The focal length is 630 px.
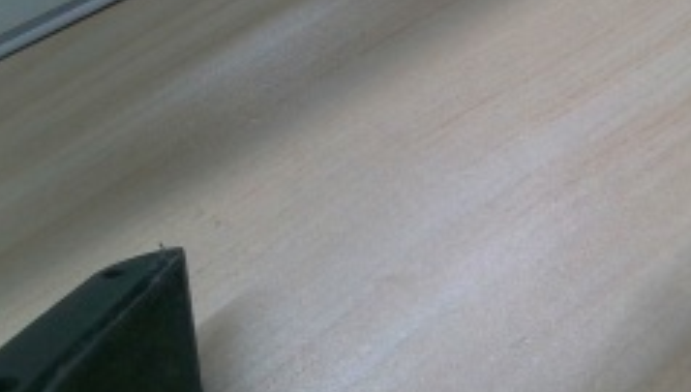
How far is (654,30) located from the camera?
0.134 m

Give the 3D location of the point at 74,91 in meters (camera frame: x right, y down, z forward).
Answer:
(-0.055, -0.021, 0.136)

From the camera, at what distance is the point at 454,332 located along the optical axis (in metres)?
0.102

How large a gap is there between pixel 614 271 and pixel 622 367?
0.056 ft

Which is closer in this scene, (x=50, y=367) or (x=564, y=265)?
(x=50, y=367)

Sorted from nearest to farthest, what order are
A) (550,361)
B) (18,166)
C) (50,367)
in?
1. (50,367)
2. (550,361)
3. (18,166)

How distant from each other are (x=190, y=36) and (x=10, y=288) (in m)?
0.063

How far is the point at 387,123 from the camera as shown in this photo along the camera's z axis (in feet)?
0.412

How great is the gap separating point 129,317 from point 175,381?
0.017m

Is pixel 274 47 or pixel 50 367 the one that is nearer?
pixel 50 367

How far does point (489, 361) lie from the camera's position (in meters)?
0.099

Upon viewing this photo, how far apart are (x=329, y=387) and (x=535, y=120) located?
0.215 ft

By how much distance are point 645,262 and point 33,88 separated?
0.409ft

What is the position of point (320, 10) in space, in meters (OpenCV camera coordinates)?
(-0.005, -0.041, 0.143)

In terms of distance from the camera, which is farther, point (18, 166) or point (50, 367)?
point (18, 166)

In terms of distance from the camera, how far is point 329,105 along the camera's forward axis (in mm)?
129

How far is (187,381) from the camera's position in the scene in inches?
3.82

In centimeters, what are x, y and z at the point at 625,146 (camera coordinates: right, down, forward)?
(5.5, -1.0, 11.9)

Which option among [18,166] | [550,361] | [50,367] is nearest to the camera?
[50,367]

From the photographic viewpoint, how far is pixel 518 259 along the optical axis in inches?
4.25

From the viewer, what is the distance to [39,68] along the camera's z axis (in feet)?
0.458

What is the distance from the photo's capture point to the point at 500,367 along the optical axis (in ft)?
0.323
